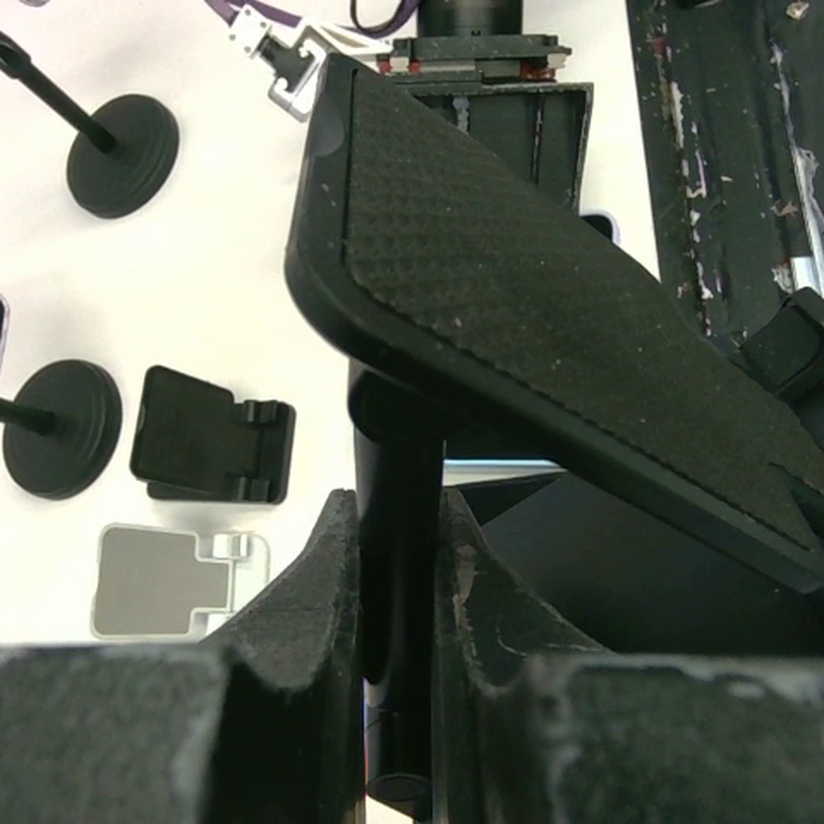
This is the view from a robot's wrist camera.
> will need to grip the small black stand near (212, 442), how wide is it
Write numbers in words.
seven centimetres
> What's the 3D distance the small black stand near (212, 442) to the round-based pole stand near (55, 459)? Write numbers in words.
eighteen centimetres
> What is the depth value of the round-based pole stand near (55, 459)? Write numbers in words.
fifty-seven centimetres
